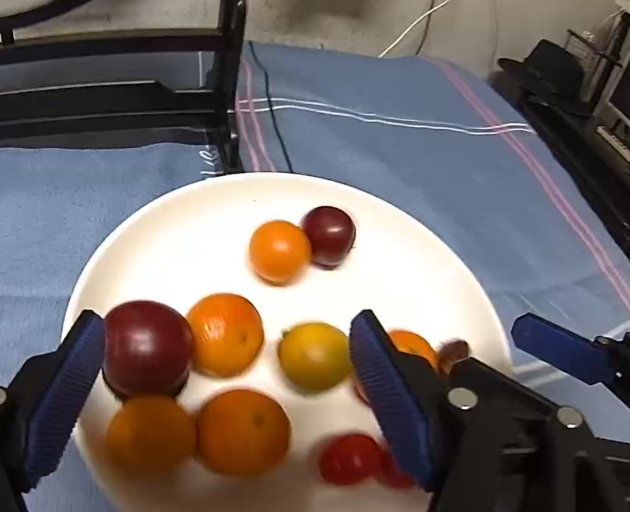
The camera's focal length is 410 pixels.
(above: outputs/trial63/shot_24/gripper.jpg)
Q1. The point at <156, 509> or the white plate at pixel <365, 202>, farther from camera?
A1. the white plate at pixel <365, 202>

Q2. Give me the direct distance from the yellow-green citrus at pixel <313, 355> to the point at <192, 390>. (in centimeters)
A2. 6.5 cm

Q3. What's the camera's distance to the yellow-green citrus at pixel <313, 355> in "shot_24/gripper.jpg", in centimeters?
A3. 19.6 cm

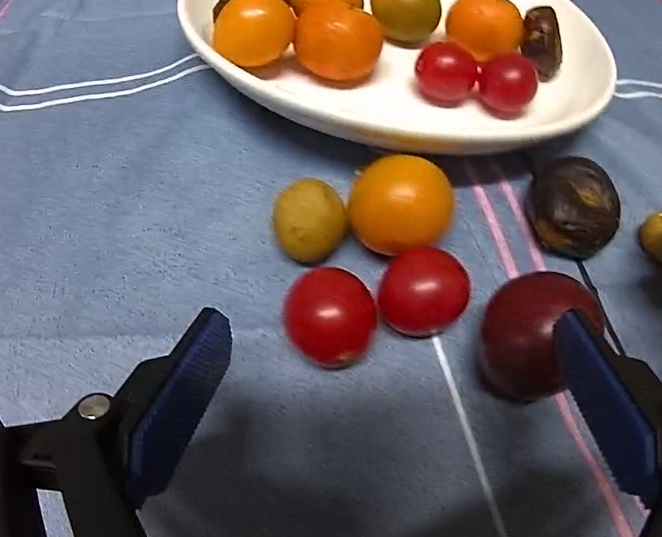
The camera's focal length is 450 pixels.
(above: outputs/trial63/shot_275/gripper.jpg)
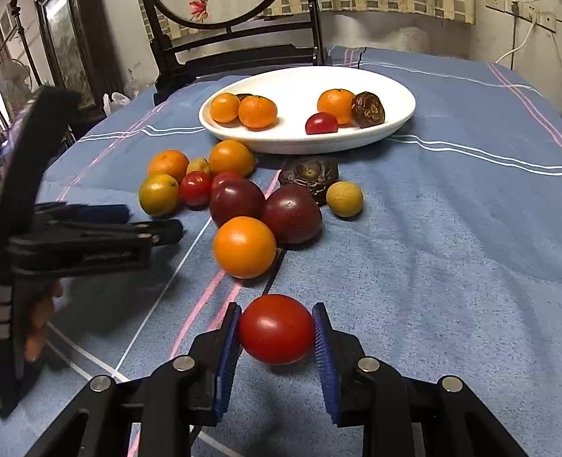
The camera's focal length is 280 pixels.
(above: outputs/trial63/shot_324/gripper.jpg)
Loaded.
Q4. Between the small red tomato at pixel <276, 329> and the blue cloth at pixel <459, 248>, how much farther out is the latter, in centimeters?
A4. 5.6 cm

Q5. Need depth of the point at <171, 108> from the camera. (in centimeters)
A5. 44.8 cm

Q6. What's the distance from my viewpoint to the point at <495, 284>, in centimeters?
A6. 13.3 cm

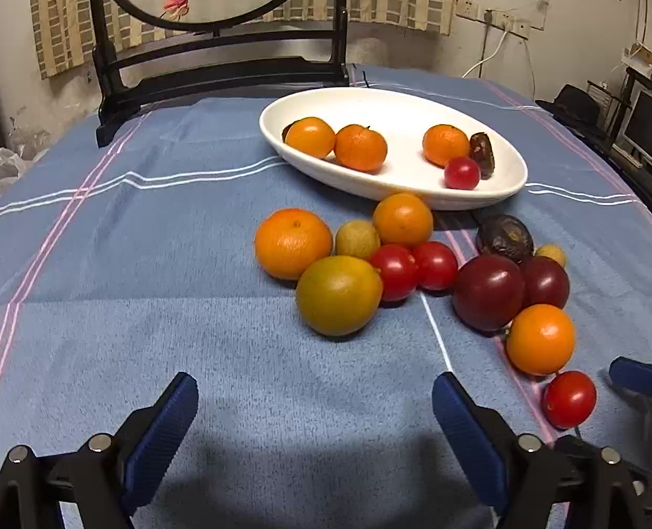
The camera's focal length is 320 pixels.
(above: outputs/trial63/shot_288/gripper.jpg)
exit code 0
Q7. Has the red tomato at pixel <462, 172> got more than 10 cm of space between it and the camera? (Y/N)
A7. Y

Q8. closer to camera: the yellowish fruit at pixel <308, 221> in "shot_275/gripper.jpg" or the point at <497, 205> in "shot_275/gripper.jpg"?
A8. the yellowish fruit at pixel <308, 221> in "shot_275/gripper.jpg"

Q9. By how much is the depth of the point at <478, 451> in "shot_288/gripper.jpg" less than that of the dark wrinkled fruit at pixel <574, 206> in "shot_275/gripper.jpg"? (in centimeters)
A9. 8.8 cm

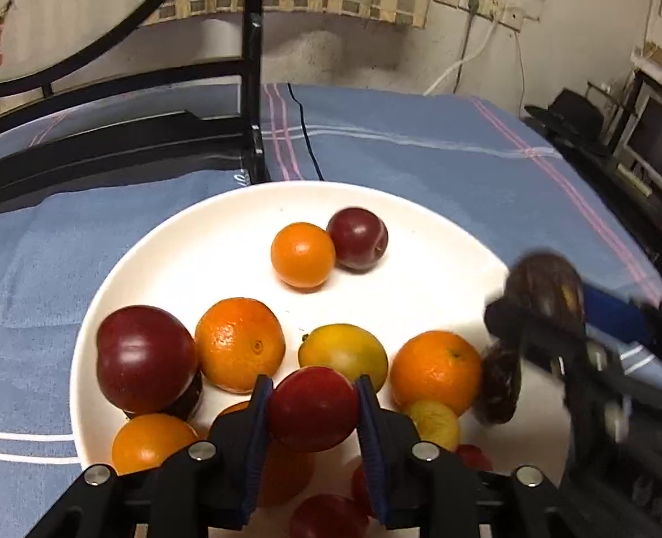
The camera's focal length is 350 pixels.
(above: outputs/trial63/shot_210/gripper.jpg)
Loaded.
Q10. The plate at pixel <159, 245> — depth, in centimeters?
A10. 18.4 cm

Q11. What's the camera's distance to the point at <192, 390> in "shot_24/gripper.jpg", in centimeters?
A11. 19.5 cm

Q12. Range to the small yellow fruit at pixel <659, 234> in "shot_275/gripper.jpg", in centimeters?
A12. 15.8 cm

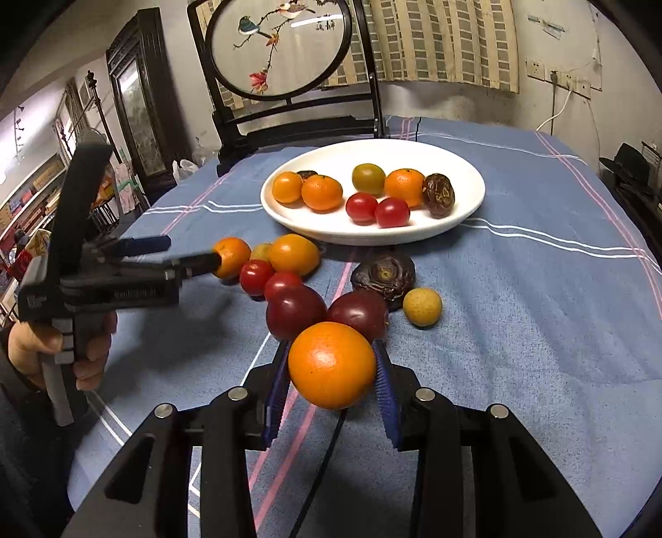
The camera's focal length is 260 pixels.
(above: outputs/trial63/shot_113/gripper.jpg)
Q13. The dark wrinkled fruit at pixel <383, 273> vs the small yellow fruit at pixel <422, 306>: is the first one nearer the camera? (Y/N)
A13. N

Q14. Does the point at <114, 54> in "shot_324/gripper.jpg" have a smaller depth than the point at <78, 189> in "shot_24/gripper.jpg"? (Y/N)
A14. N

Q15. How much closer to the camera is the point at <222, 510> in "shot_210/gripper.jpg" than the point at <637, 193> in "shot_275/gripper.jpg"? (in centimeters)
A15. 13.0 cm

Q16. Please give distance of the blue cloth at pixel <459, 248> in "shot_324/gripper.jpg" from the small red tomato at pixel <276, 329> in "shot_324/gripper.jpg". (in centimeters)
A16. 13.4 cm

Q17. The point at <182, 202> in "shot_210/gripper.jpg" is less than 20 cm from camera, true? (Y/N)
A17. N

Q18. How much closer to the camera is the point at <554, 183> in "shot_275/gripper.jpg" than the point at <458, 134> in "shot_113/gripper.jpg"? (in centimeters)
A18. 25.8 cm

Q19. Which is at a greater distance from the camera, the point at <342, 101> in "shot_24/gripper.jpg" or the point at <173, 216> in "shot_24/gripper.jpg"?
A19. the point at <342, 101> in "shot_24/gripper.jpg"

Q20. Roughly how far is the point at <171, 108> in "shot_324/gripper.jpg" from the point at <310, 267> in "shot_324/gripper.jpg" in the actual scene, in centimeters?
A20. 42.3 cm

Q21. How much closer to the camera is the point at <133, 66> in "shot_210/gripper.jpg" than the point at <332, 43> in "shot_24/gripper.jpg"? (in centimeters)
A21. 28.4 cm

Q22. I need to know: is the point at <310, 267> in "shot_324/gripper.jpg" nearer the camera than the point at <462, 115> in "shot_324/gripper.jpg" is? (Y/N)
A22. Y

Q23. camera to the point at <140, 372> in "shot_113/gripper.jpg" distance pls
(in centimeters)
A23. 17.0 cm

